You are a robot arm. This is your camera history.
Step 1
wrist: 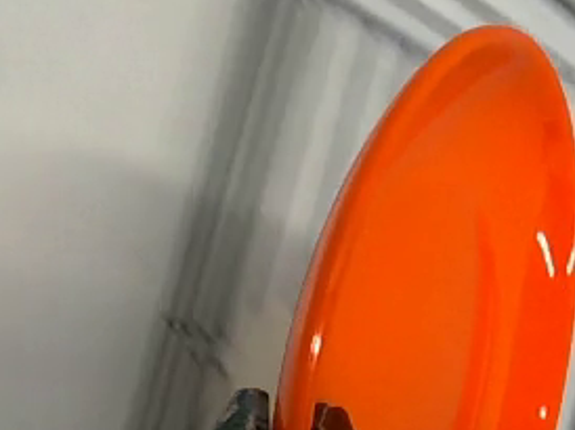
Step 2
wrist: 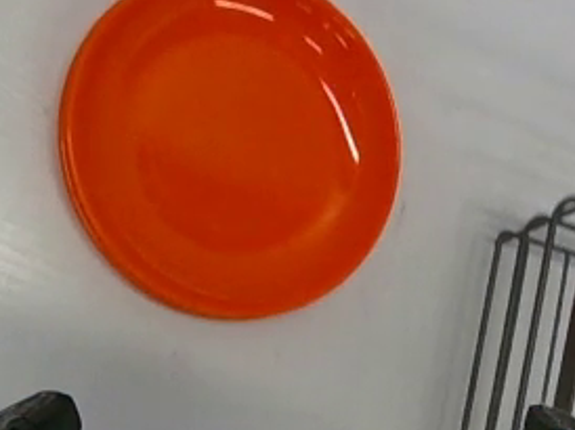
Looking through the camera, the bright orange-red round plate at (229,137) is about 15 in away.
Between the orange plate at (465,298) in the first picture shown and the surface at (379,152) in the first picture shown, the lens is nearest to the surface at (379,152) in the first picture shown.
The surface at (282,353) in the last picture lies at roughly 15 in from the camera.
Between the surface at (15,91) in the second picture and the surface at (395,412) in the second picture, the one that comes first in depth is the surface at (15,91) in the second picture.
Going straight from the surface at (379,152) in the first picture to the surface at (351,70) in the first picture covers 13 in.
